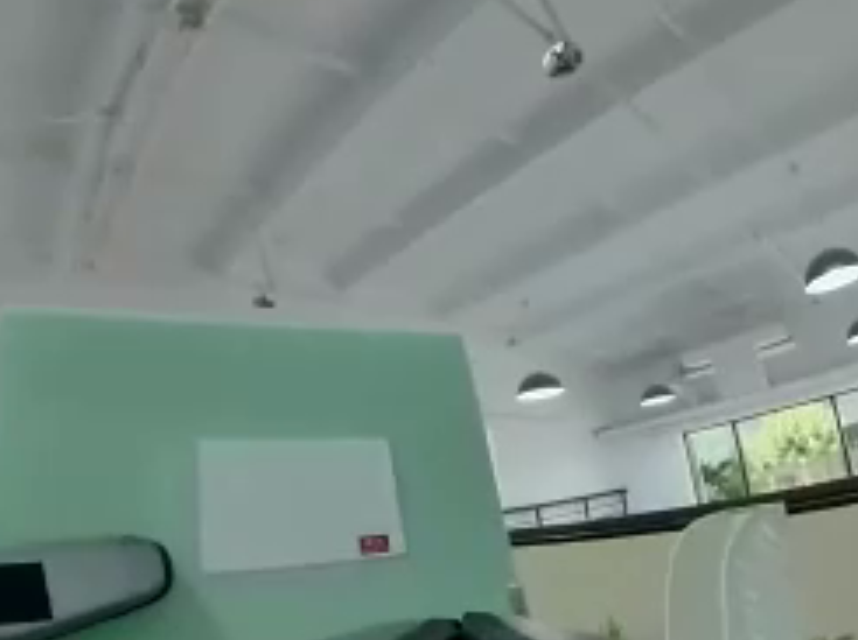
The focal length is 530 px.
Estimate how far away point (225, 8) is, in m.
2.290
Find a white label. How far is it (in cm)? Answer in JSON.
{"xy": [295, 508], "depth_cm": 22.3}
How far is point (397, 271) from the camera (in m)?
5.138
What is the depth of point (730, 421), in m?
6.393
